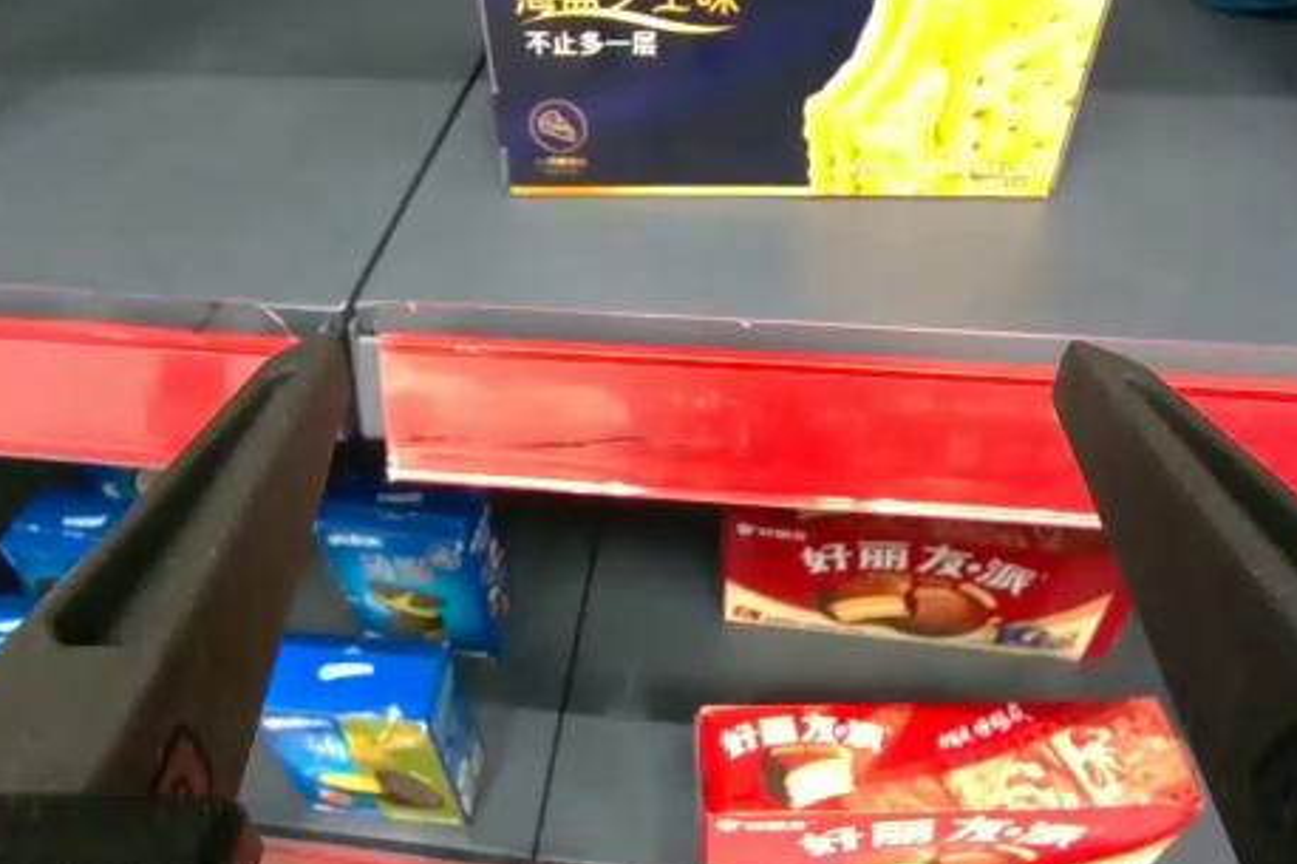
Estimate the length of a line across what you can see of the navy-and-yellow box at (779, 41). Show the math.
Actual size ~ 16.3 cm
Edge pixels: (488, 41), (1094, 41)
Size in the image = 1094 - 488 = 606 px
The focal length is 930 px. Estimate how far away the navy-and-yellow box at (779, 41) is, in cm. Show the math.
Distance from the camera = focal length * actual size / size in the image = 930 * 16.3 / 606 = 25.0 cm
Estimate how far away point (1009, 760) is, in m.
0.472
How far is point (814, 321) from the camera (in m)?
0.236
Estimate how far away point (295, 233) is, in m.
0.275
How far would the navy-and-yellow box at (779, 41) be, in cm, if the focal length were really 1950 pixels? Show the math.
Distance from the camera = focal length * actual size / size in the image = 1950 * 16.3 / 606 = 52.5 cm
